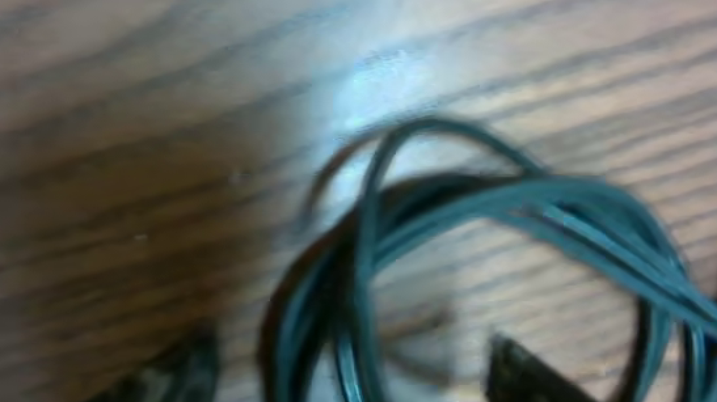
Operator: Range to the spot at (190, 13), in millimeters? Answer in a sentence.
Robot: Seen from the camera, the spot at (190, 13) lies at a depth of 84 mm.
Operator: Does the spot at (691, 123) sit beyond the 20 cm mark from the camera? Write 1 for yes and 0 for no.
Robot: 0
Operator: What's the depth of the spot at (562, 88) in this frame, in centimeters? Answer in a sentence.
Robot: Along the camera's viewing axis, the spot at (562, 88) is 10.5 cm out.
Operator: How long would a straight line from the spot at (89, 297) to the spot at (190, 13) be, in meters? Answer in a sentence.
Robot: The spot at (89, 297) and the spot at (190, 13) are 0.061 m apart.
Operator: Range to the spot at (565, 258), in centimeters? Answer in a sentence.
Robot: The spot at (565, 258) appears at a camera distance of 11.0 cm.
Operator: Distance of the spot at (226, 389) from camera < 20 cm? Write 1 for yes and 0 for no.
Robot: 1
